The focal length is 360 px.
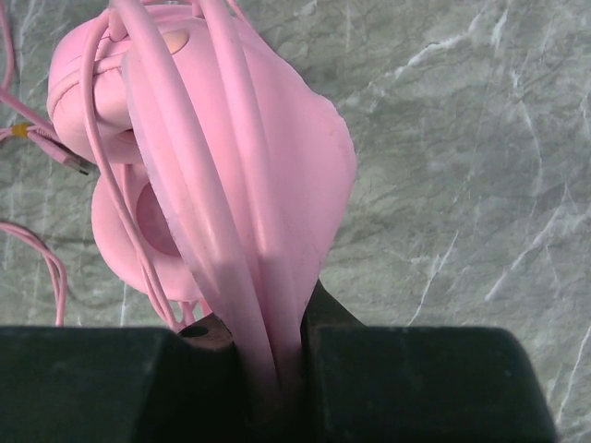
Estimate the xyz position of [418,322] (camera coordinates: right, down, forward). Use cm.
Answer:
(8.9, 7.9, 27.7)

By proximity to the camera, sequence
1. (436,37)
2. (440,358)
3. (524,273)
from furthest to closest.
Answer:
(524,273)
(436,37)
(440,358)

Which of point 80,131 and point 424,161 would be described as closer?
point 80,131

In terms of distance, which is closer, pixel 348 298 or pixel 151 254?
pixel 151 254

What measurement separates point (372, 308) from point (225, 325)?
21.9cm

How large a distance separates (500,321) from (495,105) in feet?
0.515

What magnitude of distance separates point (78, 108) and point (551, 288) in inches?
12.11

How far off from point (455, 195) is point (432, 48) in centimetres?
9.9

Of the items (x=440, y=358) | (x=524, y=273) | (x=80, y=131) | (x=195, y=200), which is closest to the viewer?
(x=440, y=358)

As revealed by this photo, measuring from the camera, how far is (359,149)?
0.254 metres

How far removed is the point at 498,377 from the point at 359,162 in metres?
0.232

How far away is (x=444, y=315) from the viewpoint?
274 millimetres

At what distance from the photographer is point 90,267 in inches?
11.62

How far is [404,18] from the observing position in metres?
0.234

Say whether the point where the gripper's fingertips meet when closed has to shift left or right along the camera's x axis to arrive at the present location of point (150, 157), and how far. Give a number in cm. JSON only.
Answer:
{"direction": "left", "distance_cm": 2.7}

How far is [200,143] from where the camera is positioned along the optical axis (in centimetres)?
7.2

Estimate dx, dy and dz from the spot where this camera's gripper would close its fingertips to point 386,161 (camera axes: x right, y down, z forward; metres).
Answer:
(0.064, -0.059, 0.105)

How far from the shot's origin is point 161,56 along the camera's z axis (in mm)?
76

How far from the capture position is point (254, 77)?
90 mm

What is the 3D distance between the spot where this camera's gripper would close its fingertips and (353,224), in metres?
0.125

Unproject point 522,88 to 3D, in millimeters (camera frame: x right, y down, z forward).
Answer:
(144, -86, 235)

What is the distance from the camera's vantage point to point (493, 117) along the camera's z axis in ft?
0.790

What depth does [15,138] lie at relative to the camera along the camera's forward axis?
0.278m

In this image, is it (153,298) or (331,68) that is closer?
(153,298)

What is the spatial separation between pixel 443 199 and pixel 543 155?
71 mm

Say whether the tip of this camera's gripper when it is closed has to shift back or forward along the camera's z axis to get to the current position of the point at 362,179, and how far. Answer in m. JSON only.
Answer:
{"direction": "forward", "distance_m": 0.109}

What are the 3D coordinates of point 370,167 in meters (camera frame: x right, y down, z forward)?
(0.048, -0.037, 0.256)
